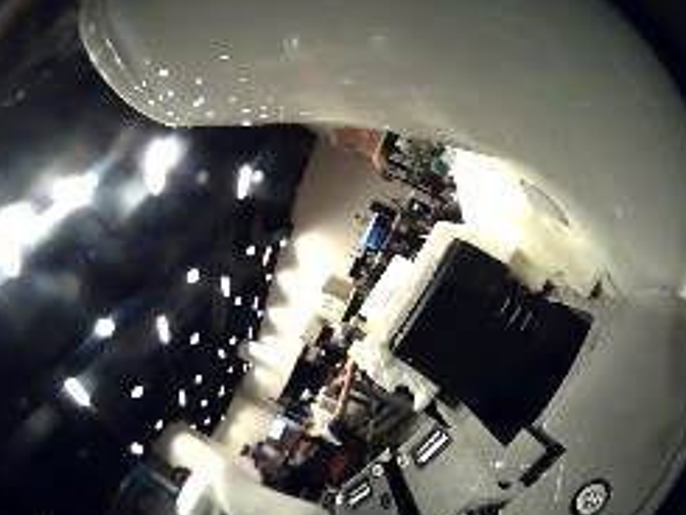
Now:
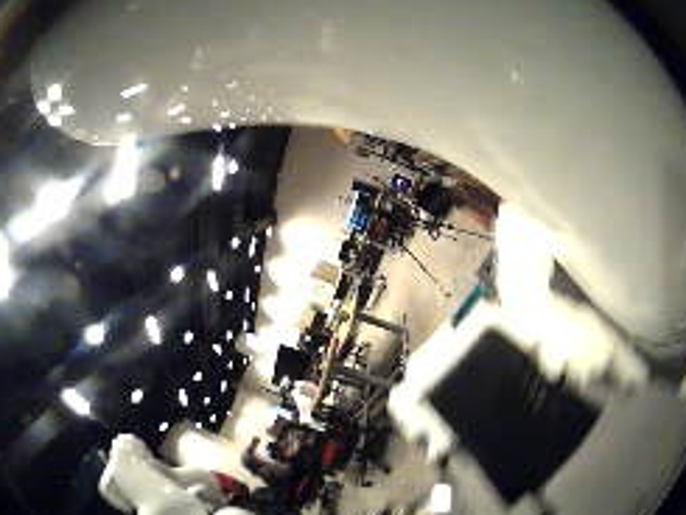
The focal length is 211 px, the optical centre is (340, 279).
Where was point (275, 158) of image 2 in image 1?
[296, 173]
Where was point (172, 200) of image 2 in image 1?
[196, 199]
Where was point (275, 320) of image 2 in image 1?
[281, 330]
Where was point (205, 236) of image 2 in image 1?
[224, 239]
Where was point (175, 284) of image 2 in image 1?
[190, 283]
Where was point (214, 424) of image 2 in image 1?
[208, 427]
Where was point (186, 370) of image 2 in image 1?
[188, 371]
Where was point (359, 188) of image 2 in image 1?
[379, 210]
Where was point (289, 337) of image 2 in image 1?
[293, 348]
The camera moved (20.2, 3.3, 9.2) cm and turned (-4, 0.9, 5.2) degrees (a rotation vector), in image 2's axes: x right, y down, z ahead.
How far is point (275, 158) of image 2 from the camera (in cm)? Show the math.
Match in image 1: (296, 173)
Lens distortion: too large to triangulate
Estimated depth: about 517.1 cm
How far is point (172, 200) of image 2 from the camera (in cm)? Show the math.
Match in image 1: (196, 199)
Lens distortion: too large to triangulate
Estimated depth: about 274.9 cm
